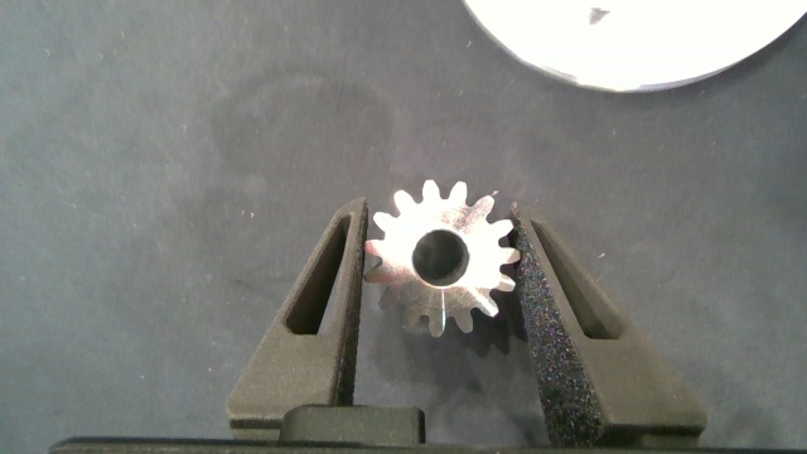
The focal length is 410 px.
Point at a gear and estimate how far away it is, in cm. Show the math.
Location: (419, 269)
Edges: (442, 198), (442, 333)
Span in the image = 333 - 198 = 135 px
Real span: about 3.8 cm
Depth = focal length * real span / span in the image = 410 * 3.8 / 135 = 11.5 cm
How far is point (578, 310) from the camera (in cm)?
9.1
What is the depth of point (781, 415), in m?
0.136
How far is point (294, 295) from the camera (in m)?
0.084
